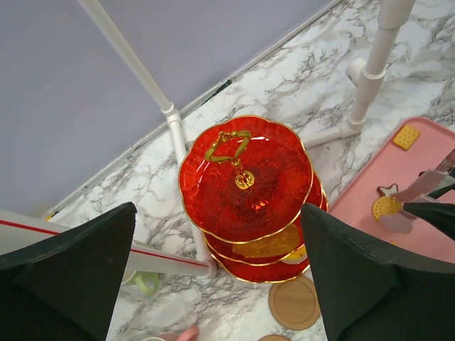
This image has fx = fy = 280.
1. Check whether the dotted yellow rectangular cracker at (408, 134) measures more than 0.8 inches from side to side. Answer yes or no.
yes
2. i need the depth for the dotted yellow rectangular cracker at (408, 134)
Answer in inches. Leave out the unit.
21.0
